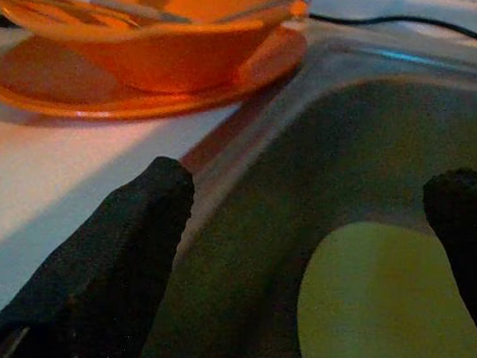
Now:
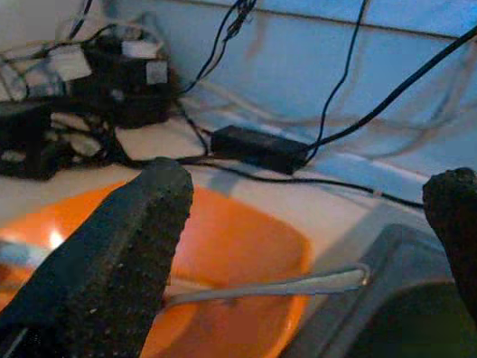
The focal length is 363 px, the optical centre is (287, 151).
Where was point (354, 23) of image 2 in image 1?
out of view
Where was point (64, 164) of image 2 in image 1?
out of view
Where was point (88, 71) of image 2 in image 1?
out of view
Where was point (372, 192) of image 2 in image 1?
hidden
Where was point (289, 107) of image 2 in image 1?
out of view
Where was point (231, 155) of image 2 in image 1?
hidden
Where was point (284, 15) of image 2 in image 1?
out of view
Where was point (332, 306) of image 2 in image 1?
[253, 110]
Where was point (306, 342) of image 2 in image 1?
[222, 141]
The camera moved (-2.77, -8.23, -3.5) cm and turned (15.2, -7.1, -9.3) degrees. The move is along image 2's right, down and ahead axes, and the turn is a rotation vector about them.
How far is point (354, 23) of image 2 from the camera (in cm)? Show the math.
Same point in image 1: out of view, so can't triangulate
Estimated depth ≈ 40.9 cm
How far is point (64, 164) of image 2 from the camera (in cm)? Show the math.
Same point in image 1: out of view, so can't triangulate
Estimated depth ≈ 40.9 cm
